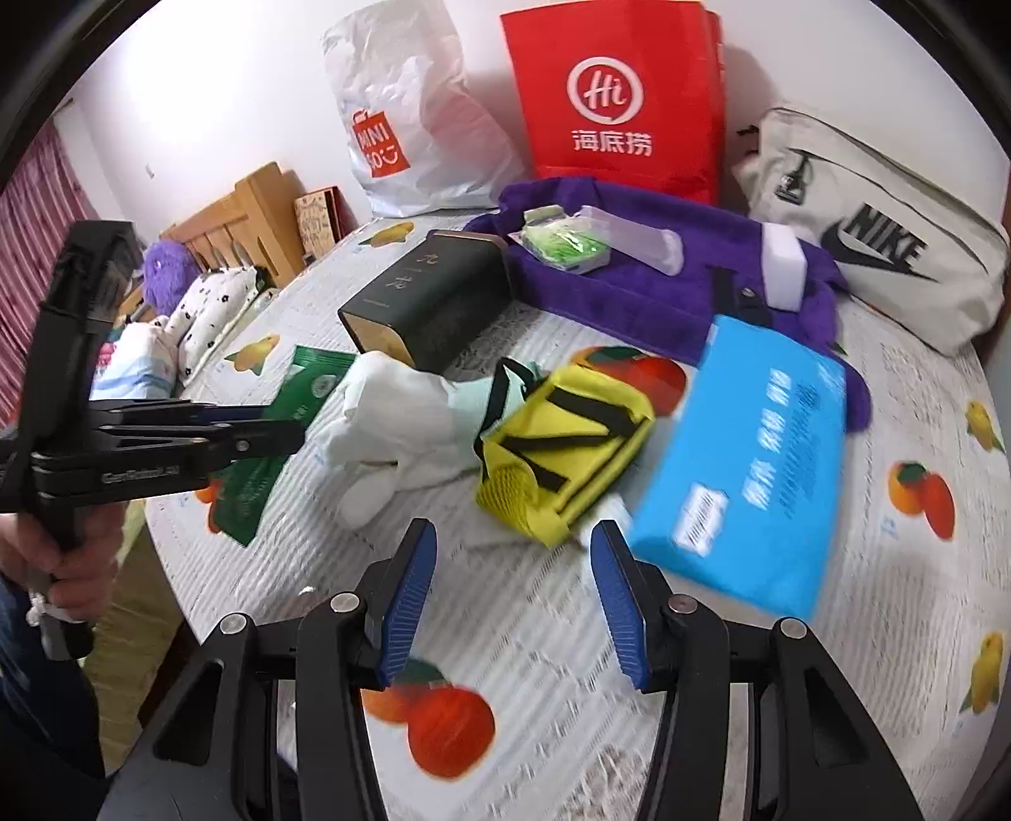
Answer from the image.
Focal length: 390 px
Input: Would panning the wrist camera slightly right bring the light blue soft tissue pack nearer the image centre?
Output: Yes
Input: Is the horizontal gap from the light blue soft tissue pack to the right edge bigger than half the image width?
Output: No
Input: If the image were mistakenly rotated 180 degrees, which side of centre would the purple fleece cloth at x=665, y=314 land on, left or right?
Output: Left
Input: Looking at a transparency of this image from its reverse side, is the purple fleece cloth at x=665, y=314 to the left or right?
Output: Left
